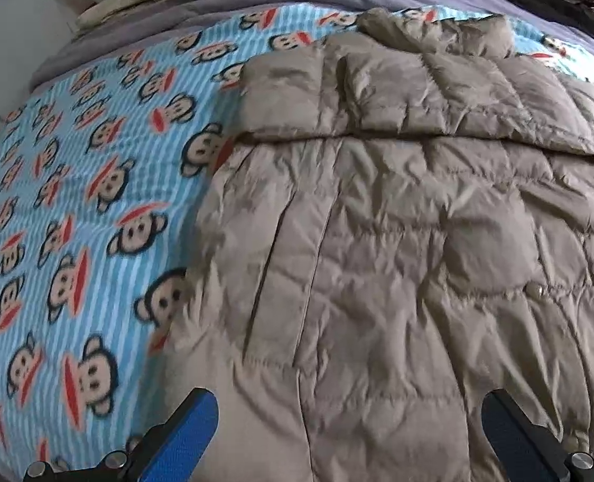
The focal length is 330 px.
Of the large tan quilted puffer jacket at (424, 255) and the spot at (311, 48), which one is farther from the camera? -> spot at (311, 48)
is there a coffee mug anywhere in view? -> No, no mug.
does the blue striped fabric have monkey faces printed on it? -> Yes, it has monkey faces all over it.
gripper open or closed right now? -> The gripper is open, with its two fingers well apart.
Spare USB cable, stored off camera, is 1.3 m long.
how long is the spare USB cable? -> 1.3 m
